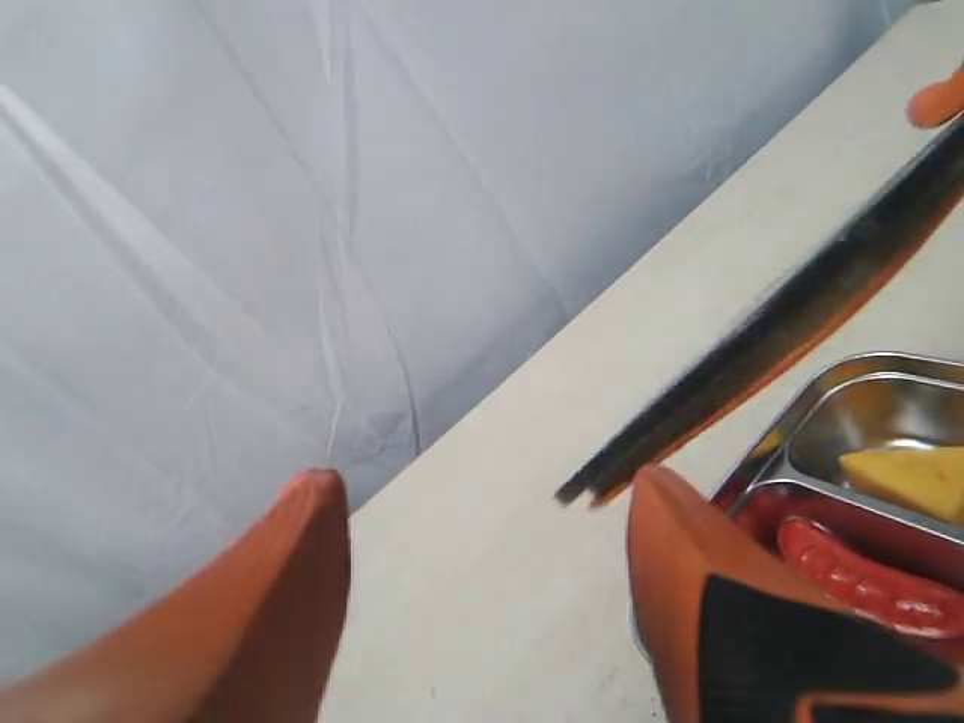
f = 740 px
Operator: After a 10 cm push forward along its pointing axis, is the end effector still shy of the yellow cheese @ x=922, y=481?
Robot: Yes.
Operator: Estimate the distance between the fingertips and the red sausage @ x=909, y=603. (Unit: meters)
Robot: 0.309 m.
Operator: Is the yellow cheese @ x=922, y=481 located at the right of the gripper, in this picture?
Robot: Yes.
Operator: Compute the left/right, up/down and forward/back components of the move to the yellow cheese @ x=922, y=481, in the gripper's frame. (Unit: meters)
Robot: Right 0.222 m / down 0.133 m / forward 0.227 m.
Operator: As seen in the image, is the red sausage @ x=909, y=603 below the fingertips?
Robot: Yes.
